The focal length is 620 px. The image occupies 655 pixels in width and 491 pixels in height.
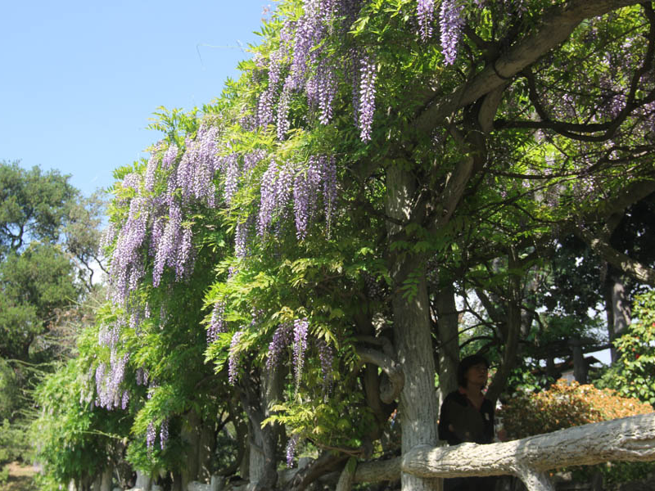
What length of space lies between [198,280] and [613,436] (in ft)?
15.4

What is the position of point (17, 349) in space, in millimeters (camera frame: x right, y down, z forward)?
(-11373, 3800, 22789)

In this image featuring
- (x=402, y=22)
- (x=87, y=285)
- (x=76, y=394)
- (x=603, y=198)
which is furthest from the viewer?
(x=87, y=285)

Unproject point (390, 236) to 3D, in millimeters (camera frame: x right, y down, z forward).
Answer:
(548, -74, 5401)

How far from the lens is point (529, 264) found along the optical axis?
6557 mm

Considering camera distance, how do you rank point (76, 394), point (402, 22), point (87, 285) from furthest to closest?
point (87, 285), point (76, 394), point (402, 22)

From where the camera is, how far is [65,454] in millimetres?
10573

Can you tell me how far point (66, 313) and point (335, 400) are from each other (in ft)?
46.9

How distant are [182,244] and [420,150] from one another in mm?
2866

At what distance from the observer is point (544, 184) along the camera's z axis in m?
6.74

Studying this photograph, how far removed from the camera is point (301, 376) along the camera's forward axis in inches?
208

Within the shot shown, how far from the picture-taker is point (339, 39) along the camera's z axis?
433 centimetres

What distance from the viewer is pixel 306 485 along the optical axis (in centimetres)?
587

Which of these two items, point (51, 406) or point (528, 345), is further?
point (51, 406)

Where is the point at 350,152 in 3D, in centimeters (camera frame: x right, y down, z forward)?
(19, -75, 505)

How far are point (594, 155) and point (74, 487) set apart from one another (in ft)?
39.2

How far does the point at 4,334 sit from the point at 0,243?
885 cm

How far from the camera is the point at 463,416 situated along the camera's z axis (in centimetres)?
521

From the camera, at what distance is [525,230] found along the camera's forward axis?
6.56 meters

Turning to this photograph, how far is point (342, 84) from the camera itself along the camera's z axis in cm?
492

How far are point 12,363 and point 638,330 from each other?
859 inches

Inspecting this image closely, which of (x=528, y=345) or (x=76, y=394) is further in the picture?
(x=76, y=394)

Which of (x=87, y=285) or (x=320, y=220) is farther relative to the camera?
(x=87, y=285)
